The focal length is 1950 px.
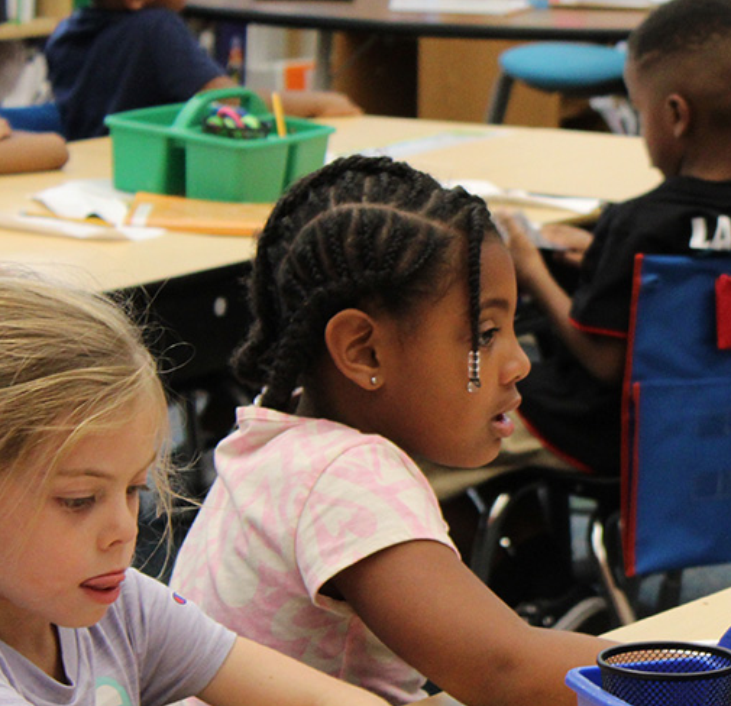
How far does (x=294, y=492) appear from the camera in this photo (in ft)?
5.04

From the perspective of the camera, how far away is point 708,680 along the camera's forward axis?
4.06 ft

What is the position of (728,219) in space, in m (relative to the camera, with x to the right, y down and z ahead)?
(0.46, -0.17, 2.47)

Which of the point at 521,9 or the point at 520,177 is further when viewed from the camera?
the point at 521,9

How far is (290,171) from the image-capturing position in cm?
302

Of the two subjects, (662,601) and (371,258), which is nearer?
(371,258)

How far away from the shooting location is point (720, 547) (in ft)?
8.13

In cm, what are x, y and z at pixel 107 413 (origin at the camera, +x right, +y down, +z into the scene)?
(-17, 4, 129)

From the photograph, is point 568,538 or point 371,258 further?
point 568,538

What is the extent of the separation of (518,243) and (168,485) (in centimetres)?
124

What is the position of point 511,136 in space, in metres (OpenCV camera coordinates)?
(0.28, -0.42, 3.83)

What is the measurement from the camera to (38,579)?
4.19ft

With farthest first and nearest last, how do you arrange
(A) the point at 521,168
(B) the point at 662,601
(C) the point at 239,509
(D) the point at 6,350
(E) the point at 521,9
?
(E) the point at 521,9, (A) the point at 521,168, (B) the point at 662,601, (C) the point at 239,509, (D) the point at 6,350

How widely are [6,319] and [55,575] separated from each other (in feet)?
0.59

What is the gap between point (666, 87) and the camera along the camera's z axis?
8.89 ft

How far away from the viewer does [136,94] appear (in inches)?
146

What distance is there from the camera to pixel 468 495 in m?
2.89

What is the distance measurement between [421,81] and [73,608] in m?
4.84

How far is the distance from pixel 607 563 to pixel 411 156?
1.08m

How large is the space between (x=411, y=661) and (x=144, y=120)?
68.9 inches

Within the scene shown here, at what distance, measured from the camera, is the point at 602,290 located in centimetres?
253

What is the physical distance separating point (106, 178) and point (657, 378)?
3.93 ft

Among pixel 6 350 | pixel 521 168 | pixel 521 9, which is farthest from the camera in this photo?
pixel 521 9
